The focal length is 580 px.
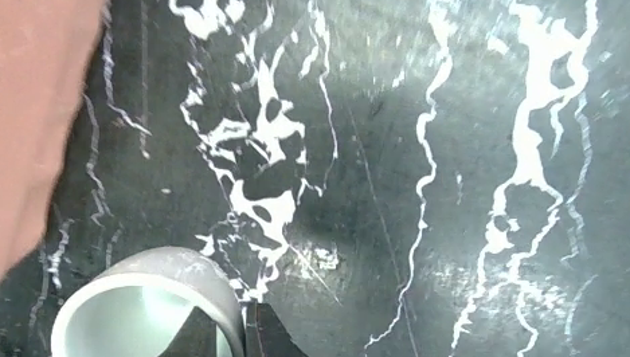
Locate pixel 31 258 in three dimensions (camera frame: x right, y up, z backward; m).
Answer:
(-0.134, -0.037, -0.258)

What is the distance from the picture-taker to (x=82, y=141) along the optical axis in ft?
0.81

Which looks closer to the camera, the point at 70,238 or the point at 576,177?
the point at 576,177

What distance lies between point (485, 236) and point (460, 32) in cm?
7.8

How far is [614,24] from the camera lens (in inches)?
8.81

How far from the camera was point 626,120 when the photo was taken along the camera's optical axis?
0.23 metres

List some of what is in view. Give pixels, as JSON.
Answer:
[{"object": "tiny beaker", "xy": [126, 313]}]

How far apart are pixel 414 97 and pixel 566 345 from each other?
4.59 inches

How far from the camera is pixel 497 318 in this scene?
0.794 ft

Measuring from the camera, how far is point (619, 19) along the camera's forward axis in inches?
8.79

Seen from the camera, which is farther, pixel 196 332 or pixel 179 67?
pixel 179 67

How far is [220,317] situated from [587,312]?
0.17m

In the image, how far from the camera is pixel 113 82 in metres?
0.24

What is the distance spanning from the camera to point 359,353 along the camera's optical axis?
0.25 meters

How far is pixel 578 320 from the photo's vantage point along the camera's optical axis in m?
0.24

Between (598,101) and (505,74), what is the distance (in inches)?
1.33

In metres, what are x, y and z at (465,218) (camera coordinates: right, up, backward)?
(0.058, -0.016, -0.238)
